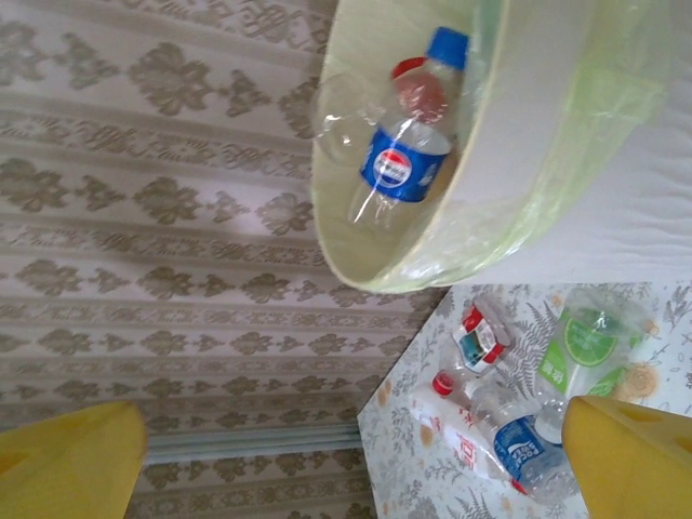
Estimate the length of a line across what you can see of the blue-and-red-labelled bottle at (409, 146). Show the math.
Physical span ≈ 14.3 cm
Edges: (379, 237), (449, 28)
Apparent span = √((449 − 379)² + (237 − 28)²) = 220 px
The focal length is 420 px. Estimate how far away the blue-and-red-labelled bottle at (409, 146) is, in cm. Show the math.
Distance from the camera = focal length × physical span ÷ apparent span = 420 × 14.3 ÷ 220 = 27.3 cm
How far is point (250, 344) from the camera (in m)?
0.710
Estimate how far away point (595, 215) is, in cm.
21.5
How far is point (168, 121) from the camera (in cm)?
41.2
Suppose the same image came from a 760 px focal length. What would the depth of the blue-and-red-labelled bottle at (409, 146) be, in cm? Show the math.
Distance from the camera = focal length × physical span ÷ apparent span = 760 × 14.3 ÷ 220 = 49.4 cm
